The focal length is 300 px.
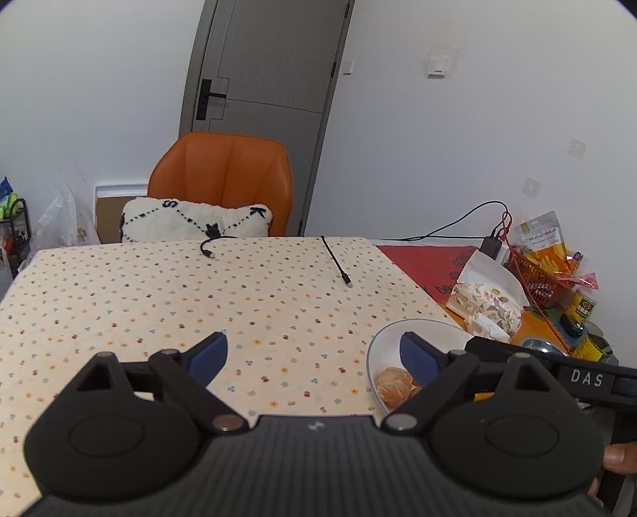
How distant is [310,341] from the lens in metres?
0.358

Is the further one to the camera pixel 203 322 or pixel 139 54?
pixel 139 54

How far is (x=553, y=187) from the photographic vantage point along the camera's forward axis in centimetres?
63.4

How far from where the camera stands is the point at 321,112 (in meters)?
1.689

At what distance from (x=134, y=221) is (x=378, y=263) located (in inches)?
26.98

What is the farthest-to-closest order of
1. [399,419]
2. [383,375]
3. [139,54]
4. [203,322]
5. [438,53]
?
1. [139,54]
2. [438,53]
3. [203,322]
4. [383,375]
5. [399,419]

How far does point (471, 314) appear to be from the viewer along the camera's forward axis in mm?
453

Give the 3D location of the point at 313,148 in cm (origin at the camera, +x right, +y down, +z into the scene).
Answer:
(-1.2, -75.0, 179.4)

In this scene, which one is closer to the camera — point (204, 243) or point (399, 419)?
point (399, 419)

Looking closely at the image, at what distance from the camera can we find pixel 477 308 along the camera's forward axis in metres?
0.445

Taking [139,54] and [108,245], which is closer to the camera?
[108,245]

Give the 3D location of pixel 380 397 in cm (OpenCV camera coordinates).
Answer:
(5.9, 12.0, 24.8)

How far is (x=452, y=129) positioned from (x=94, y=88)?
174.7cm

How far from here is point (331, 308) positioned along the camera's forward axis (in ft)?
1.396

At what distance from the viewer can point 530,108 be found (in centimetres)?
64.4

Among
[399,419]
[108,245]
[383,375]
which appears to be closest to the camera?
[399,419]

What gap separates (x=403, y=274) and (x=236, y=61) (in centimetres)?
149.2

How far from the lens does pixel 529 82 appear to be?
619mm

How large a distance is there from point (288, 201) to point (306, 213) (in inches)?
46.18

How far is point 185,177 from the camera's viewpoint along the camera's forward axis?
867 mm

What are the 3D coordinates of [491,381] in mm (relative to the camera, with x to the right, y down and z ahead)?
(60, 39, 82)

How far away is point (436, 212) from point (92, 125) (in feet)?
5.776

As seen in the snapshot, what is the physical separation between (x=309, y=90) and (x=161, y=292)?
1.642m
